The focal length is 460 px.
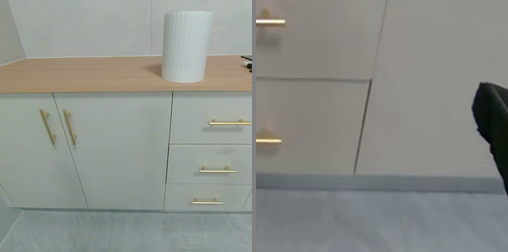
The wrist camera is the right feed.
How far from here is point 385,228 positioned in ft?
2.89

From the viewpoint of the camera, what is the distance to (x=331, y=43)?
0.63 meters

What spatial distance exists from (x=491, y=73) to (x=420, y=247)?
1.120ft

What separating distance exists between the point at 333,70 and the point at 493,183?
1.465 ft

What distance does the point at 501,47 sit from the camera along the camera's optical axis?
2.275 ft

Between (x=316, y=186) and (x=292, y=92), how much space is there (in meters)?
0.27

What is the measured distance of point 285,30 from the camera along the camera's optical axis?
0.60 m

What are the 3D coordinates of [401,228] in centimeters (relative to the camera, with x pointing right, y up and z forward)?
(2.8, -18.9, 88.9)

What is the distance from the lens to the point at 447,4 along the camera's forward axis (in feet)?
2.05

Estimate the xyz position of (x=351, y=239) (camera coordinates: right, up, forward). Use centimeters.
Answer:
(-6.0, -20.6, 85.3)

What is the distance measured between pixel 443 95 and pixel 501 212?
0.32 metres

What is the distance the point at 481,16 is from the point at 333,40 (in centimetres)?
19.6

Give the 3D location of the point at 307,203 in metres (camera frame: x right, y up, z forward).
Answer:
(-0.145, -0.149, 0.882)

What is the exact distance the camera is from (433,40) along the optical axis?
0.66 meters

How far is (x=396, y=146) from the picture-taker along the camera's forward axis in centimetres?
81.2

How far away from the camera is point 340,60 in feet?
2.15

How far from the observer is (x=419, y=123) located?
2.558 feet
